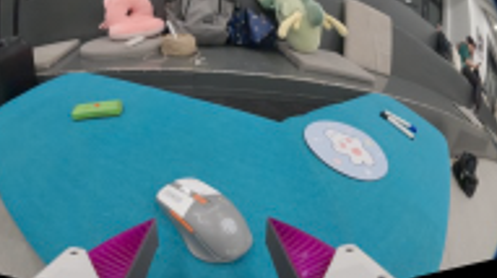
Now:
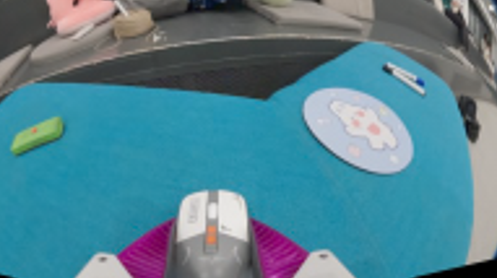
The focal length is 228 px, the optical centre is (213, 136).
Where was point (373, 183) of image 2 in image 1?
[348, 182]
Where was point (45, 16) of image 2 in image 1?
[99, 18]
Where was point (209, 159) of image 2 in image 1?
[234, 147]
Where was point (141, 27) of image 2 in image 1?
[186, 49]
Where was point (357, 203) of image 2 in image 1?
[333, 191]
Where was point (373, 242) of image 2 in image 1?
[342, 217]
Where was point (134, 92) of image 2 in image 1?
[180, 98]
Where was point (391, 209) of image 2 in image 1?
[360, 201]
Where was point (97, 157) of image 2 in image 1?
[152, 132]
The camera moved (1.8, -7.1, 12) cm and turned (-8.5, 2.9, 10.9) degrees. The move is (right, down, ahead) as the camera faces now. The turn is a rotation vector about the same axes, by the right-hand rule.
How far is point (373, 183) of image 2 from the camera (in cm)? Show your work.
Same point in image 1: (348, 182)
Lens distortion: too large to triangulate
Depth by eye: about 22.2 cm
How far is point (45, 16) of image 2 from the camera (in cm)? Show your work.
Same point in image 1: (99, 18)
Lens distortion: too large to triangulate
Depth by eye: about 80.9 cm
